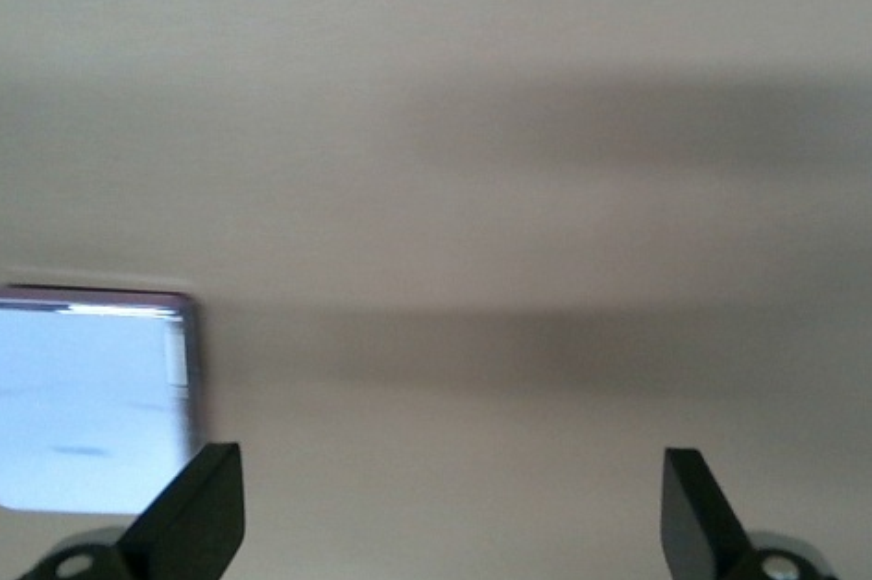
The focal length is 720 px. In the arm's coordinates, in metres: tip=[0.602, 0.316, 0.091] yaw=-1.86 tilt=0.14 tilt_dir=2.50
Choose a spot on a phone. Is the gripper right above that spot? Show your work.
Phone: at (78, 398)
Spot straight below the gripper: (486, 309)
Error right in the picture ≈ -0.142 m
Error up in the picture ≈ -0.025 m
Picture right, in the arm's axes = (cos(yaw), sin(yaw)) = (cos(-1.86), sin(-1.86)) = (-0.285, -0.958)
Picture up, in the arm's axes = (-sin(yaw), cos(yaw)) = (0.958, -0.285)
Move = error right × picture right + error up × picture up = -0.142 × (-0.285, -0.958) + (-0.025) × (0.958, -0.285) = (0.017, 0.143) m
Goal = tip + move = (0.602, 0.316) + (0.017, 0.143) = (0.619, 0.459) m
Distance to move = √(0.017² + 0.143²) = 0.144 m
Lined up (within 0.02 m)? 0.144 ≥ 0.02, so no
